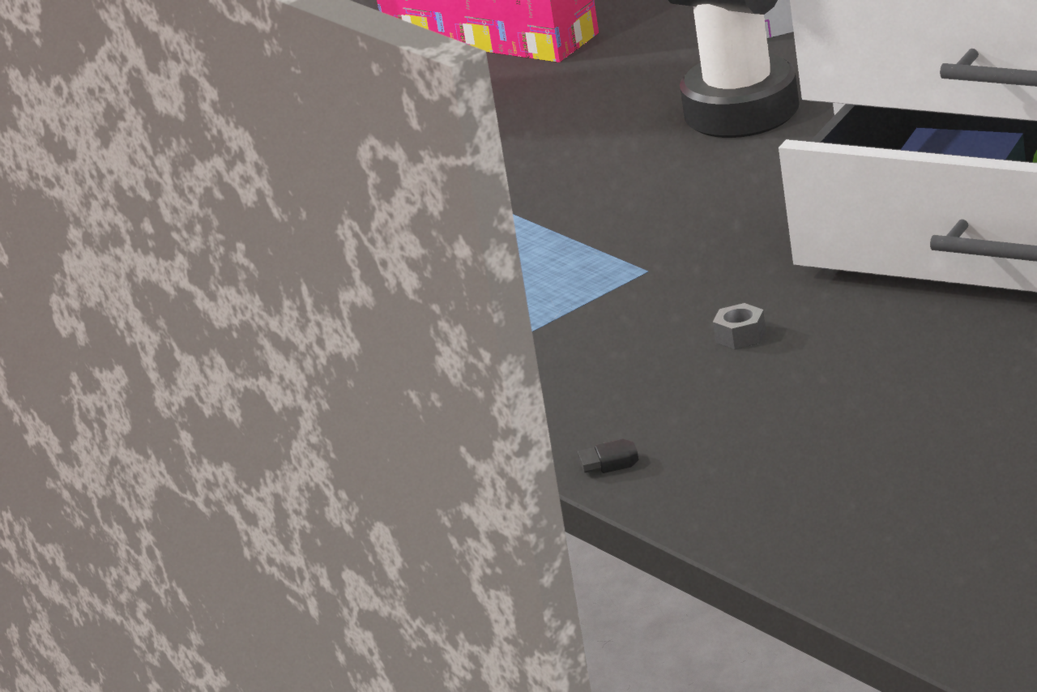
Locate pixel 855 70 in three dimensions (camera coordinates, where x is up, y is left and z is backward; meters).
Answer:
(0.194, -0.237, -2.752)

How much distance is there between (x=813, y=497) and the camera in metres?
2.54

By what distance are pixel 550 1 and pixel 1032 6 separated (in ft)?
2.03

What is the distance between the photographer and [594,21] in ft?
10.63

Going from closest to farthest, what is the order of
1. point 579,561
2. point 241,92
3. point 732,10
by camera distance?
point 241,92 → point 732,10 → point 579,561

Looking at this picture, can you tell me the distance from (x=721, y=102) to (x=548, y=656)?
118.2 centimetres

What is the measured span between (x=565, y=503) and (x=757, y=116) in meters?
0.54

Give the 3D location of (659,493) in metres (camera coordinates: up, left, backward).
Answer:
(-0.098, -0.093, -2.574)

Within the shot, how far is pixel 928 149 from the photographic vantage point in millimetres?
2831

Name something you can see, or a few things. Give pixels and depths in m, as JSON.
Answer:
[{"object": "plug", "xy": [608, 456], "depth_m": 2.603}]

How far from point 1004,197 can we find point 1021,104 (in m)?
0.07

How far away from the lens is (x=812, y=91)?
2778mm

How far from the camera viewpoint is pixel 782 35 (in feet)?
10.47

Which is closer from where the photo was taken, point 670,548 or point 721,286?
point 670,548

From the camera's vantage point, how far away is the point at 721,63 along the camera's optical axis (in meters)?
3.02

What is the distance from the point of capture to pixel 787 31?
125.65 inches

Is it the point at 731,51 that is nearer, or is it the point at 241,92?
the point at 241,92

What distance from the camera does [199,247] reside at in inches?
79.13
